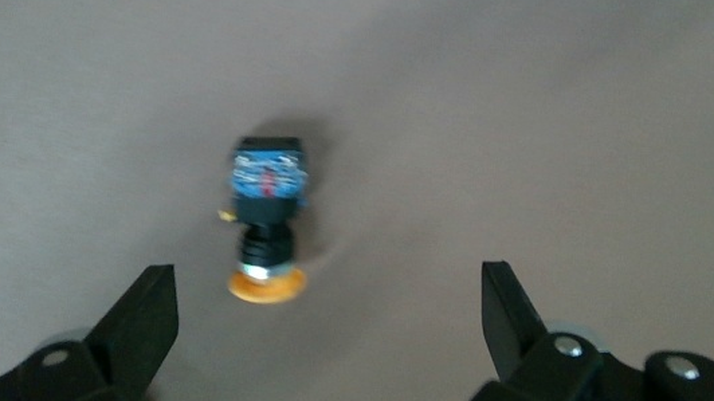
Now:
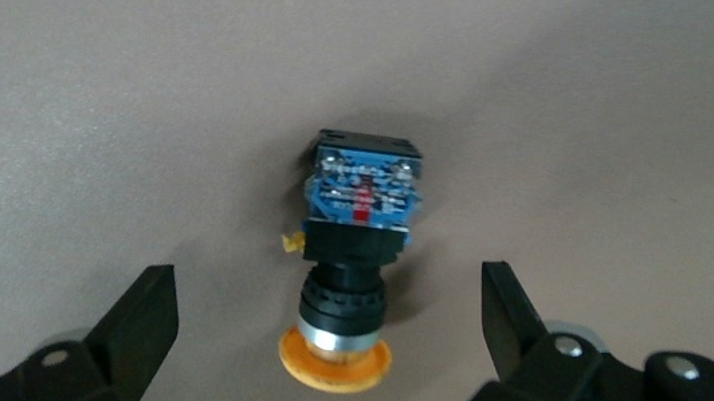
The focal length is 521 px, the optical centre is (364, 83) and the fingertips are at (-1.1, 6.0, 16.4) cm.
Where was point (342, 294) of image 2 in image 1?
[262, 241]
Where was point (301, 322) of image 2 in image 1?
[240, 264]
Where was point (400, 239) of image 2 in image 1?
[294, 203]
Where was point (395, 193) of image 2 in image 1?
[287, 175]
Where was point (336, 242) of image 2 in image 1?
[254, 209]
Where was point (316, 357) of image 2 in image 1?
[253, 284]
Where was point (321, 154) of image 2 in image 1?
[237, 156]
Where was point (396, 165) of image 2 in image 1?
[285, 157]
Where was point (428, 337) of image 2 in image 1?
[334, 264]
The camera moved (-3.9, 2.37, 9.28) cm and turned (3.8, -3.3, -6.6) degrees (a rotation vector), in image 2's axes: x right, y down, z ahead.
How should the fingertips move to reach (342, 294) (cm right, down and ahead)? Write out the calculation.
Same point in image 1: (262, 241)
Lens distortion: small
Corrected for the turn = (262, 241) rotated by (-3.8, 3.3, 6.6) degrees = (271, 266)
Shift in x = 271 - 342 = -71 px
Pixels from centre = 271 - 364 = -93 px
Depth = (focal length · move right - pixels from centre · move ahead) / shift = (521 · (-3.9) - (-93) · 9.28) / (-71) = (-2031.9 - (-863.04)) / (-71) = -1168.86 / (-71) = 16.5 cm
Right of the camera = (x - centre x) · depth / focal length = (342 - 364) · 16.5 / 521 = -0.7 cm
Down from the camera = (y - centre y) · depth / focal length = (294 - 83) · 16.5 / 521 = 6.7 cm
Offset = (right, down, depth) - fingertips = (-0.7, 6.7, 16.5) - (-1.1, 6.0, 16.4) = (0.4, 0.7, 0.1) cm
If I closed now, would that point be between the fingertips? yes
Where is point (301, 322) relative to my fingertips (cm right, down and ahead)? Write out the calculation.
Same point in image 1: (240, 264)
Lens distortion: small
Corrected for the turn = (240, 264) rotated by (-3.8, 3.3, 6.6) degrees = (247, 287)
Shift in x = 247 - 301 = -54 px
Pixels from centre = 247 - 364 = -117 px
Depth = (focal length · move right - pixels from centre · move ahead) / shift = (521 · (-3.9) - (-117) · 9.28) / (-54) = (-2031.9 - (-1085.76)) / (-54) = -946.14 / (-54) = 17.5 cm
Right of the camera = (x - centre x) · depth / focal length = (301 - 364) · 17.5 / 521 = -2.1 cm
Down from the camera = (y - centre y) · depth / focal length = (322 - 83) · 17.5 / 521 = 8.0 cm
Offset = (right, down, depth) - fingertips = (-2.1, 8.0, 17.5) - (-1.1, 6.0, 16.4) = (-1.0, 2.0, 1.1) cm
If I closed now, would that point be between the fingertips? no
